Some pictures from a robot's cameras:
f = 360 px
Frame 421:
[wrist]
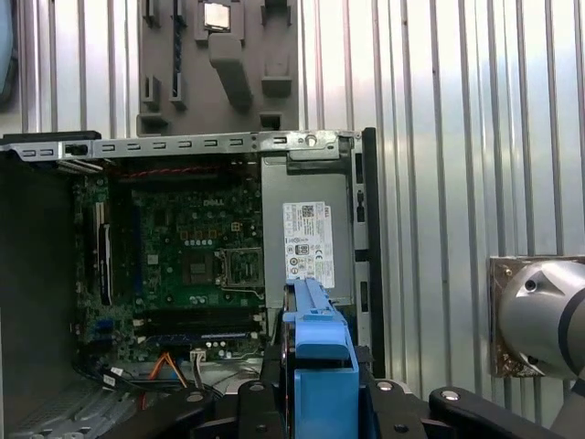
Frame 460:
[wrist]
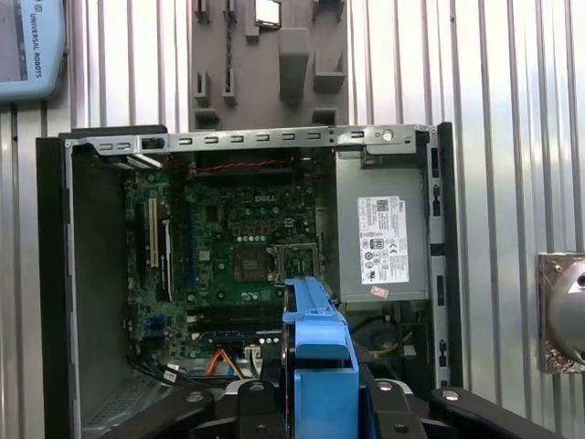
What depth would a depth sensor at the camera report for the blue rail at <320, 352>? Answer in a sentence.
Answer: The blue rail at <320, 352> has a depth from the camera of 122 mm.
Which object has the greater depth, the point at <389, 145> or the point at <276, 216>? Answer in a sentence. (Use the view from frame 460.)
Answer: Between the point at <389, 145> and the point at <276, 216>, the greater distance from the camera belongs to the point at <276, 216>.
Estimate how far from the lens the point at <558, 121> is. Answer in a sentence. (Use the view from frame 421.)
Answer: The distance from the camera to the point at <558, 121> comes out to 492 mm.
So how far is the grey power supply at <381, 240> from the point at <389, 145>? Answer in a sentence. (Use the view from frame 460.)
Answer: The segment joining the grey power supply at <381, 240> and the point at <389, 145> has a length of 84 mm.
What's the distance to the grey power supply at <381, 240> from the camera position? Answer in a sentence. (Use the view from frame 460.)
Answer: In camera coordinates, the grey power supply at <381, 240> has a depth of 324 mm.
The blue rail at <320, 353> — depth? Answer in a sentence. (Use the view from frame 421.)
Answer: The blue rail at <320, 353> lies at roughly 122 mm from the camera.
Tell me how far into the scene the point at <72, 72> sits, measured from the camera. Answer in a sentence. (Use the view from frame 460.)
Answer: The distance from the camera to the point at <72, 72> is 489 mm.
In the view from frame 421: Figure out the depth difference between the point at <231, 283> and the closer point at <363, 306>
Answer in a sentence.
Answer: The extra depth of the point at <231, 283> over the point at <363, 306> is 144 mm.
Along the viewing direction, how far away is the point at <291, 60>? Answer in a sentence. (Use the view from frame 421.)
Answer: The estimated depth of the point at <291, 60> from the camera is 483 mm.
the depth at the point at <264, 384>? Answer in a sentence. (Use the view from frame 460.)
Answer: From the look of it, the point at <264, 384> is 115 mm from the camera.
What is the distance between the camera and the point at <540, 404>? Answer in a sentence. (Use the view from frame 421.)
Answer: The point at <540, 404> appears at a camera distance of 487 mm.
